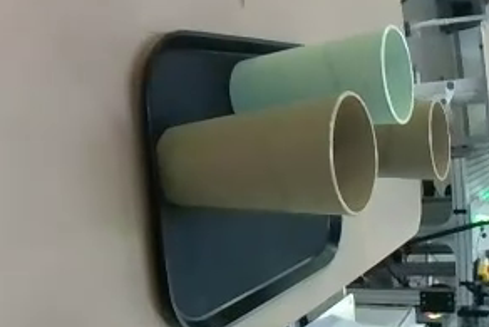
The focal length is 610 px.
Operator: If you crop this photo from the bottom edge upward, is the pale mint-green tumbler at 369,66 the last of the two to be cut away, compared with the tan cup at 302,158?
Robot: yes
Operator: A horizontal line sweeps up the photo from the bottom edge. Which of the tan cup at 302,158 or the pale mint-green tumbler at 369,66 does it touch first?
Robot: the tan cup
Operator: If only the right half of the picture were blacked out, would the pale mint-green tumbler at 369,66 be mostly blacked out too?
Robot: yes
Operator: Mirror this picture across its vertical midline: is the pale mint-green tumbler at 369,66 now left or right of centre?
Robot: left
